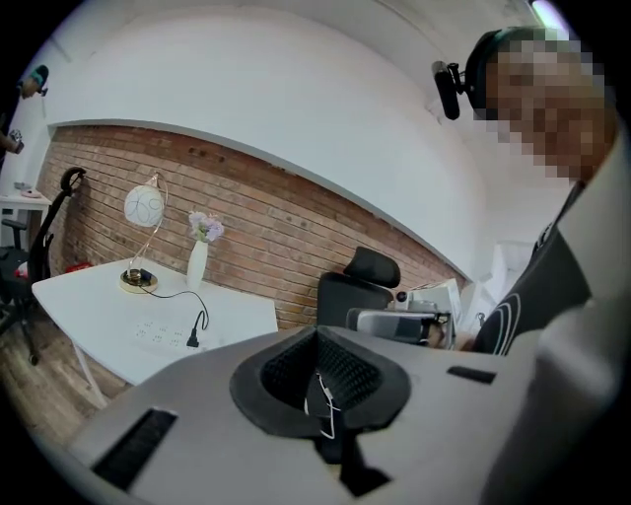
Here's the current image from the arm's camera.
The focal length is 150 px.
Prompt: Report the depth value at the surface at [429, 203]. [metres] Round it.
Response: 0.97 m

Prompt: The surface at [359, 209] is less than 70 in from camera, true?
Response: Yep

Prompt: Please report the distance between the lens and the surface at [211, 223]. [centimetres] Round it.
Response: 53 cm

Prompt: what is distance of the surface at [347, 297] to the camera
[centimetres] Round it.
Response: 80 cm

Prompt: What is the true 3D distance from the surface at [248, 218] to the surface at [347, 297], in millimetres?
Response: 676 mm

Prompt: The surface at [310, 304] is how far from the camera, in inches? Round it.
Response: 34 in

